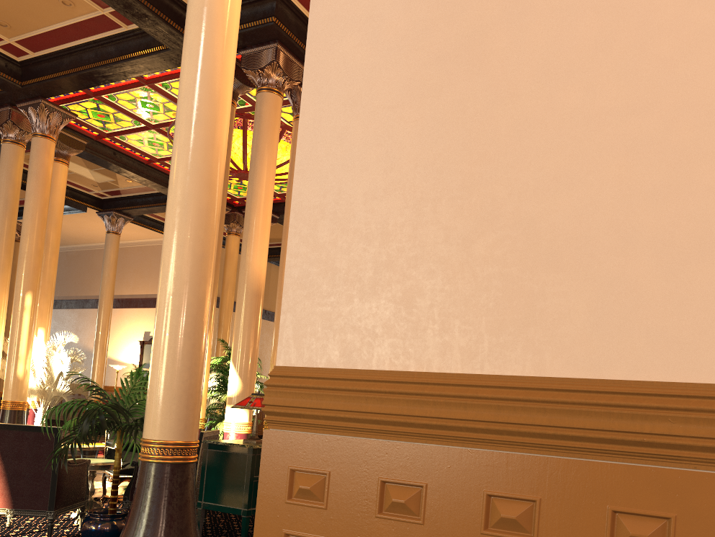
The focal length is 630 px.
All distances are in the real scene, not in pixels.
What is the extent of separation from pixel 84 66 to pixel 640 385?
10.6 metres

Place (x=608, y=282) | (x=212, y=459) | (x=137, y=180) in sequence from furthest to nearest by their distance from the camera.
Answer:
1. (x=137, y=180)
2. (x=212, y=459)
3. (x=608, y=282)

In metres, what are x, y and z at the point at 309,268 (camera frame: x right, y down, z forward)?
(-0.15, 0.00, 2.03)

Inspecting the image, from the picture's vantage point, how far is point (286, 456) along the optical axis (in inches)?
74.4

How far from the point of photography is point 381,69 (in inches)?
81.1

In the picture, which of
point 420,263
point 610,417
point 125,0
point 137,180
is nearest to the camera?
point 610,417

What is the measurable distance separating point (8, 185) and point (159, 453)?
31.0 ft

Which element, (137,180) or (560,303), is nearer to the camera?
(560,303)

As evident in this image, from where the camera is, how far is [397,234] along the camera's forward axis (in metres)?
1.89

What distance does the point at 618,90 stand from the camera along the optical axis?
65.2 inches

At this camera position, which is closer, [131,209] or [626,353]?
[626,353]

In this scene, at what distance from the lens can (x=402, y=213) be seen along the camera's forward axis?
1900 millimetres

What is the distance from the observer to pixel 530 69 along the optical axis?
1.80 m

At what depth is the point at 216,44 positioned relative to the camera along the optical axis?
4.63 m

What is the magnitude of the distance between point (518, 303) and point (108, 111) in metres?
12.1

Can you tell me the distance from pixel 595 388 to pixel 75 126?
13449 millimetres

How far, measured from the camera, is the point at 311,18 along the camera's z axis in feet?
7.38

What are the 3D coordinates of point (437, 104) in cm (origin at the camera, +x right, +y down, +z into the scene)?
(23, -47, 193)

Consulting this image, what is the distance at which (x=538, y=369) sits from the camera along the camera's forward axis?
1.58m

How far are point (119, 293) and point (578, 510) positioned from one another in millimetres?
22778

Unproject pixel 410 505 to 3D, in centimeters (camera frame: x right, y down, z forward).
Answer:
(15, 65, 164)

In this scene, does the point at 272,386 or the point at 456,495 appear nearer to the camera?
the point at 456,495

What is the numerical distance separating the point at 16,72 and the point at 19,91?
33cm
